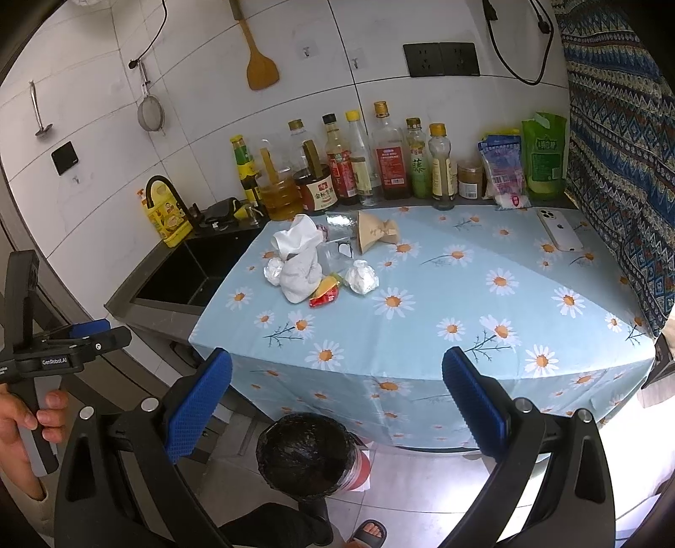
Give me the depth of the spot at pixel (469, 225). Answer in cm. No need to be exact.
around 49 cm
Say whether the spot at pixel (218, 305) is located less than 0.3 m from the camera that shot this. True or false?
false
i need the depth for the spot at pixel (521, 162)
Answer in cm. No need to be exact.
around 45 cm
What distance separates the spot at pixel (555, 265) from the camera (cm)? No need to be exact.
around 34 cm
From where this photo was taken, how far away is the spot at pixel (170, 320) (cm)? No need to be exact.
around 52 cm
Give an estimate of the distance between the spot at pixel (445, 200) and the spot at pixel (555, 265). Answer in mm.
around 285 mm
